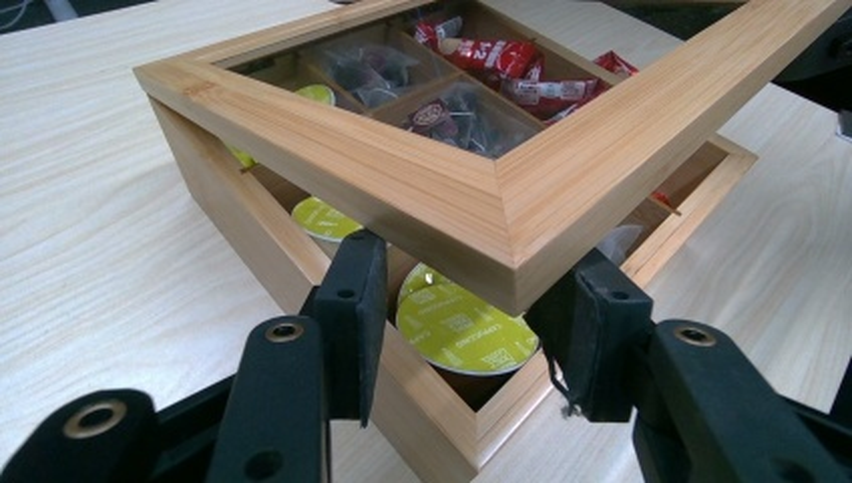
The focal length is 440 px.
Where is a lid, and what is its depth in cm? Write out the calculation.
Location: (475, 341)
Edges: (402, 301), (521, 364)
Apparent span = √((521 - 402)² + (364 - 301)²) = 135 px
True span ≈ 5.1 cm
Depth = focal length · true span / apparent span = 440 · 5.1 / 135 = 16.6 cm
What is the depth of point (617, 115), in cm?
9.9
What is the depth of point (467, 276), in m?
0.080
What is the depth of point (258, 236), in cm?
18.8
